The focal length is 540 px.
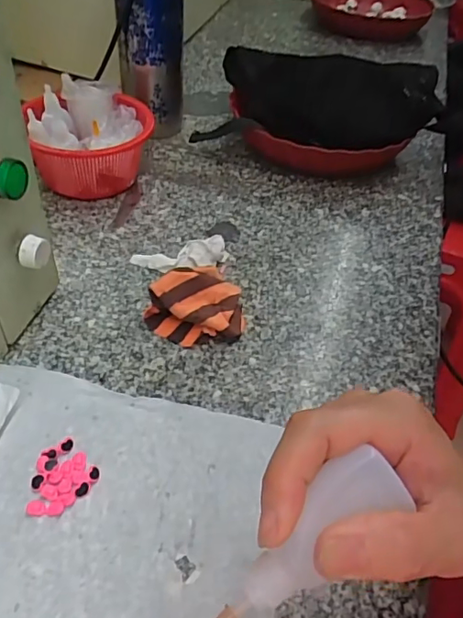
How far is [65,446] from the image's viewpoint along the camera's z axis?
384 mm

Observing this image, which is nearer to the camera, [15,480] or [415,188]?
[15,480]

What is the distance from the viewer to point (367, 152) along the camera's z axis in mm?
649

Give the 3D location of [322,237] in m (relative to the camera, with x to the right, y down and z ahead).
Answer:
(0.101, -0.080, 0.602)

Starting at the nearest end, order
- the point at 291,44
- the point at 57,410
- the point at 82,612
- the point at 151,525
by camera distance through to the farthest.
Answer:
the point at 82,612, the point at 151,525, the point at 57,410, the point at 291,44

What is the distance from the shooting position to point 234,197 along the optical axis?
642 mm

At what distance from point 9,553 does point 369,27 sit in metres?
1.105

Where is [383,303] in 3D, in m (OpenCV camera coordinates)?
(0.150, -0.005, 0.530)

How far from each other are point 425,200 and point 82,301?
0.436 m

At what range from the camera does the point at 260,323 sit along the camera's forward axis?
19.53 inches

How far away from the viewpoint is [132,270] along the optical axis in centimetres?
53.5

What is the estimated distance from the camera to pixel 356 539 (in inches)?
6.72

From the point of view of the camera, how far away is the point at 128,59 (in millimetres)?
666

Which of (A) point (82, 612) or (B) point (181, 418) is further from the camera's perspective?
(B) point (181, 418)

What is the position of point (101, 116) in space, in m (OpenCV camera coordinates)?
(-0.147, -0.217, 0.615)

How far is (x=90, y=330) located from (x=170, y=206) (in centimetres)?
20.8

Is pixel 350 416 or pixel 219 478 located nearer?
pixel 350 416

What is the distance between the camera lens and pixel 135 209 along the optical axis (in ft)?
1.993

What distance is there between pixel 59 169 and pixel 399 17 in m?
0.881

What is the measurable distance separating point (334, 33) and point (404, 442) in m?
1.051

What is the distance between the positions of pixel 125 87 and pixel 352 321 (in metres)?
0.436

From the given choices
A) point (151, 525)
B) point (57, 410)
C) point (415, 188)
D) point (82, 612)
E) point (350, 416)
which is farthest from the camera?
point (415, 188)

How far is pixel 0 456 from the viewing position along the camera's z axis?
376 millimetres
